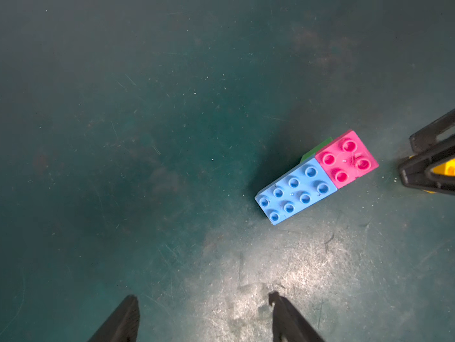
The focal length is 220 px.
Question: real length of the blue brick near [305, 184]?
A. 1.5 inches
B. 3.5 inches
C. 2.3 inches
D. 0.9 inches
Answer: C

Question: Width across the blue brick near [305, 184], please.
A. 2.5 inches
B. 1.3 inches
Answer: B

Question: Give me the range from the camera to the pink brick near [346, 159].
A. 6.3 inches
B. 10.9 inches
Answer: A

